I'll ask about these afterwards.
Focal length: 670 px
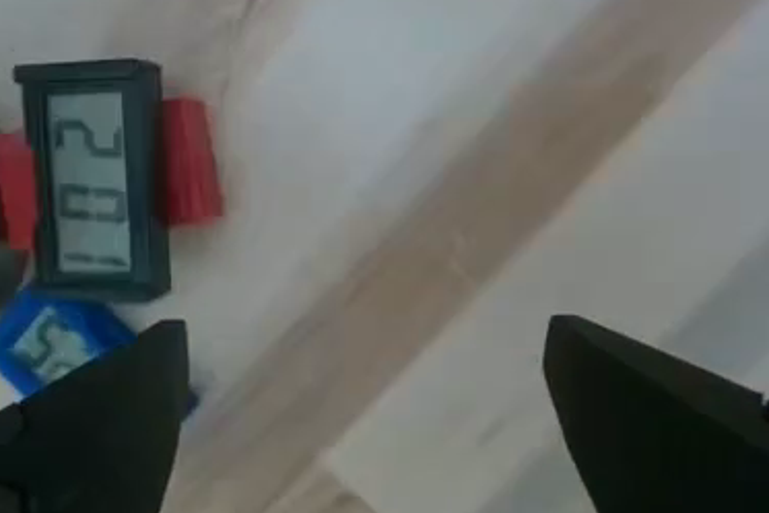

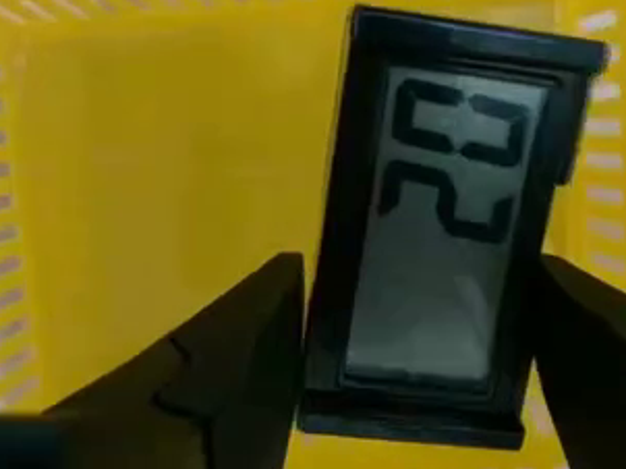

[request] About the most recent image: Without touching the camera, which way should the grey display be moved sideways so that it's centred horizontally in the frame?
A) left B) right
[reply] A)
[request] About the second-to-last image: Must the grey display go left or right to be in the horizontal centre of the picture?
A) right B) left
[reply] A)
